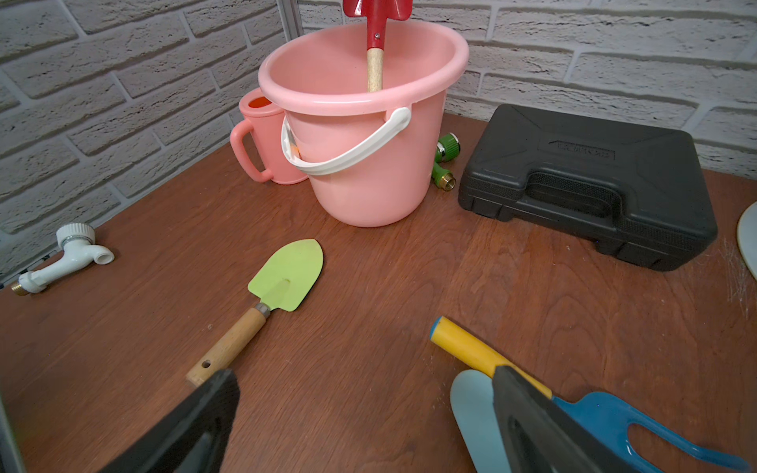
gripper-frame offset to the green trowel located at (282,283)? left 10.8cm, then down 11.0cm, then forward 20.6cm
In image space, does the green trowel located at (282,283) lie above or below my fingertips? above
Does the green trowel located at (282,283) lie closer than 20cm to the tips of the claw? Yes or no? no
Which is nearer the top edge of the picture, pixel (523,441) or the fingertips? the fingertips
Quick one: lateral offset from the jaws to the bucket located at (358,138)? left 1.0cm
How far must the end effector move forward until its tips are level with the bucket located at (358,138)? 19.8cm
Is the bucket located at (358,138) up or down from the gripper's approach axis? up
